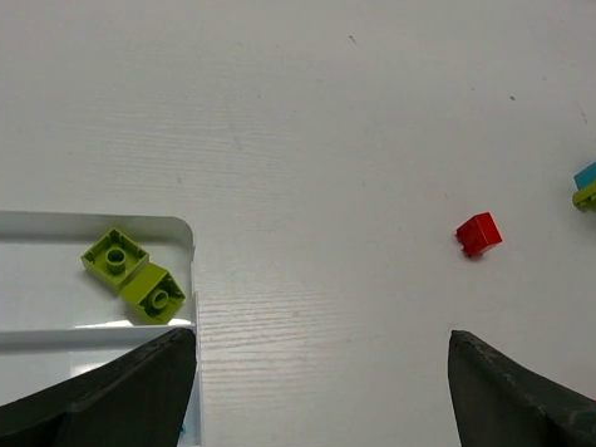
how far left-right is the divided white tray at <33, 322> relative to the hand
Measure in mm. 201 to the left
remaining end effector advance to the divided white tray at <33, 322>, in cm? 10.8
